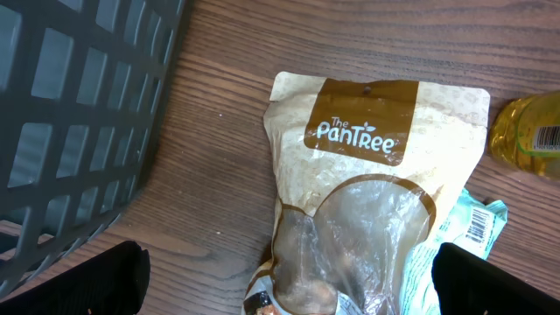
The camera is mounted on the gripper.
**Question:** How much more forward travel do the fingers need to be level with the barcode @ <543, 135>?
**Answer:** 10.1 cm along the approach axis.

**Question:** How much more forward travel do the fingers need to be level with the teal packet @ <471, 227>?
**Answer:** 9.9 cm along the approach axis.

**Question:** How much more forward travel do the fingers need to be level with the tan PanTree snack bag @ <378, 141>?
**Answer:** 10.9 cm along the approach axis.

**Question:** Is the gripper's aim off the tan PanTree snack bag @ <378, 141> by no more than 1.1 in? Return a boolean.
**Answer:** False

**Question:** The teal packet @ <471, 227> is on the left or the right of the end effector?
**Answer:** Right, that's it.

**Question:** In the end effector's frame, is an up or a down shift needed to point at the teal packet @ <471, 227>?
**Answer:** You'd move down.

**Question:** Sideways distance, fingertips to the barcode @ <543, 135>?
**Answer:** Maybe 17.2 cm right.

